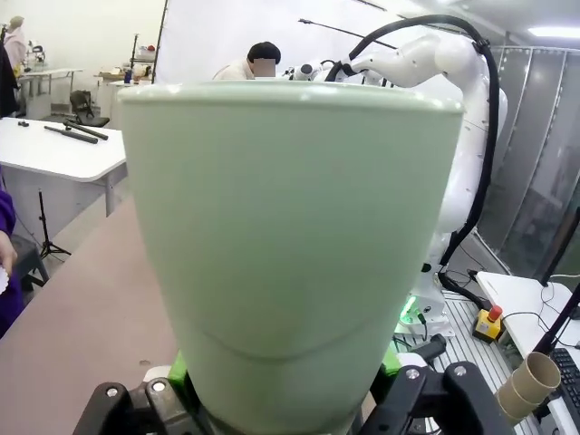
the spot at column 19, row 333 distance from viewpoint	0.372 m
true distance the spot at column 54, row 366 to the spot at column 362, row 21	2.895 m
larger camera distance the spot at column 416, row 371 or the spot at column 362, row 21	the spot at column 362, row 21
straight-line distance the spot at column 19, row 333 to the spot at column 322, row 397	0.523 m
